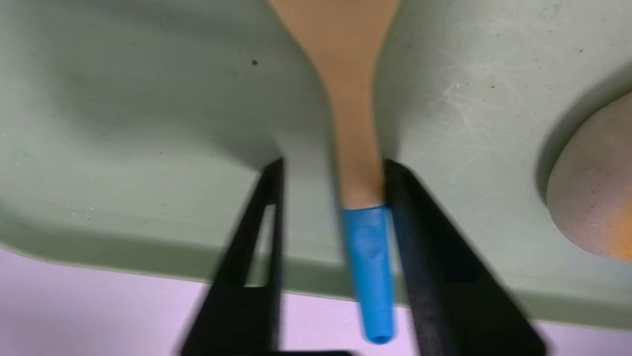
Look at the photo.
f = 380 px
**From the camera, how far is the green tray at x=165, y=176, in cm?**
12.5

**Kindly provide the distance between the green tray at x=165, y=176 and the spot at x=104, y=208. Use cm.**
2.9

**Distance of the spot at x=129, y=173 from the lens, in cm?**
12.4

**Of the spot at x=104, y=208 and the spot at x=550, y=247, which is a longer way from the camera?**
spot at x=550, y=247

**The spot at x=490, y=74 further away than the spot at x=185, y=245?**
nope

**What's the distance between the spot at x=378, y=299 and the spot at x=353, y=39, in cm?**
9.3

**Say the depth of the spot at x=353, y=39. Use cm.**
9.3

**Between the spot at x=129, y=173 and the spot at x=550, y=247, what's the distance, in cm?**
16.8

